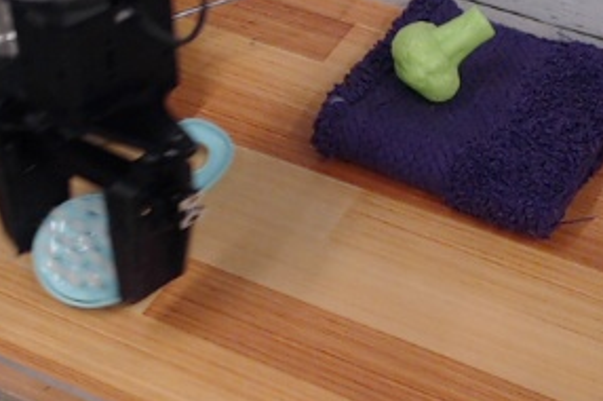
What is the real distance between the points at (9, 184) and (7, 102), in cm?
2.9
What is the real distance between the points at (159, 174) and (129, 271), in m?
0.04
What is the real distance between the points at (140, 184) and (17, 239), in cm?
7.9
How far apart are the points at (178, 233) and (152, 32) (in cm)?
6.8
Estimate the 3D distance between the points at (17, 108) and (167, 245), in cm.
7.2
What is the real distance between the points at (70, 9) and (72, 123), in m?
0.04
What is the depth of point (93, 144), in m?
0.44
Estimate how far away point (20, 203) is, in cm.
45.6
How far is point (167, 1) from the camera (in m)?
0.43
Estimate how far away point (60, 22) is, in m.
0.39
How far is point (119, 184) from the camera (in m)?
0.41
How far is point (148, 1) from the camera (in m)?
0.42
